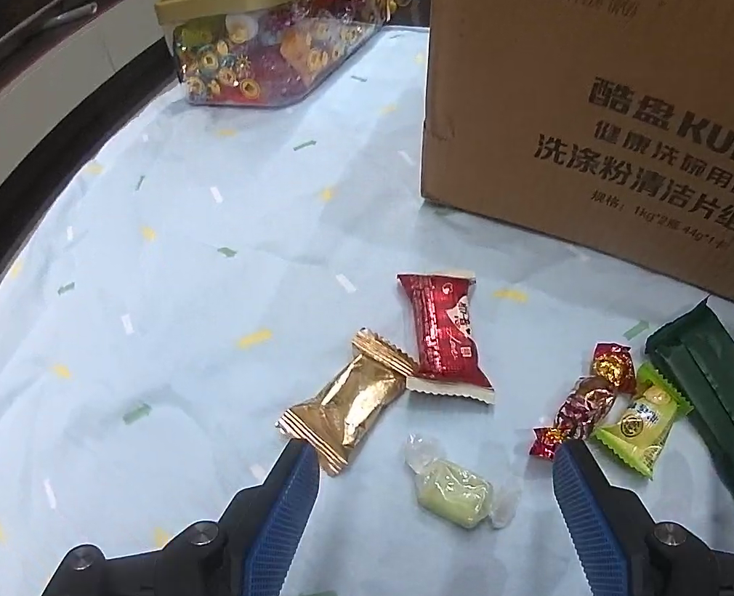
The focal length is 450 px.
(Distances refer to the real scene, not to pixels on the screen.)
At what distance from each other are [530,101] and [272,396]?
6.22 inches

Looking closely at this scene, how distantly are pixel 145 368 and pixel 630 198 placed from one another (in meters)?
0.23

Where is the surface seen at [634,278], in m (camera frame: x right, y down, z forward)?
(0.133, -0.012, 0.195)

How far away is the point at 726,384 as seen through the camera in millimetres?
148

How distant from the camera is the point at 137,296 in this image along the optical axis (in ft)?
0.71

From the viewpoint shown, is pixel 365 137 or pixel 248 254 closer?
pixel 248 254

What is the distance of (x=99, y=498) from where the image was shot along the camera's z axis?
15.5 cm

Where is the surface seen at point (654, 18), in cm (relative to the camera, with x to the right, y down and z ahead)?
(9.2, -9.9, 10.7)

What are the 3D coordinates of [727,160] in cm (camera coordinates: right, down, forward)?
(14.0, -6.0, 13.0)

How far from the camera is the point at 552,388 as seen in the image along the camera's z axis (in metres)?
0.17

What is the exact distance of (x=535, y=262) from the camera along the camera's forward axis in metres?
0.20

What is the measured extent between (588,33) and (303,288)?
0.16 m

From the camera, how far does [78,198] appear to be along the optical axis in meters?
0.27

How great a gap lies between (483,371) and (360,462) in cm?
6.2

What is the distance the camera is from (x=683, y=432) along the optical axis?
0.15m

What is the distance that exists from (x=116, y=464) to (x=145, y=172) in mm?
200

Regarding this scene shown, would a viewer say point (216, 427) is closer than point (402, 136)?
Yes

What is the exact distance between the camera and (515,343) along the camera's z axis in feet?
0.59

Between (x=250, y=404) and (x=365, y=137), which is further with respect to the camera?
(x=365, y=137)

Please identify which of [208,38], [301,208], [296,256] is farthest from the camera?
[208,38]

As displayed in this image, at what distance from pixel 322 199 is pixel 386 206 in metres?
0.04

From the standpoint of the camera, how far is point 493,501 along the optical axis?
0.475ft

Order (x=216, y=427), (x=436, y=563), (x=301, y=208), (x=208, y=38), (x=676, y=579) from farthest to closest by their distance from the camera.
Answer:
(x=208, y=38), (x=301, y=208), (x=216, y=427), (x=436, y=563), (x=676, y=579)
